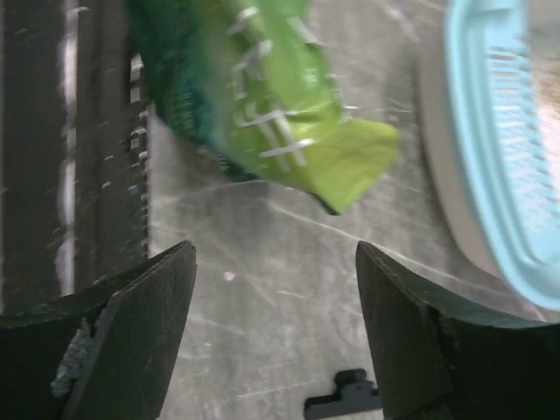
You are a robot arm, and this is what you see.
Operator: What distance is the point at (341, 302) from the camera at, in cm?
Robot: I'd say 35.7cm.
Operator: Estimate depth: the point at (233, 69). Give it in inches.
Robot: 7.3in.
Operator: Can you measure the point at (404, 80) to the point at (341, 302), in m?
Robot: About 0.254m apart.
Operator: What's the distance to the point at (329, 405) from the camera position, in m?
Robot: It's roughly 0.339m from the lens.
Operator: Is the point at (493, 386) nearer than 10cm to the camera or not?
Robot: yes
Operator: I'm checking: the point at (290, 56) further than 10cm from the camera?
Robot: yes
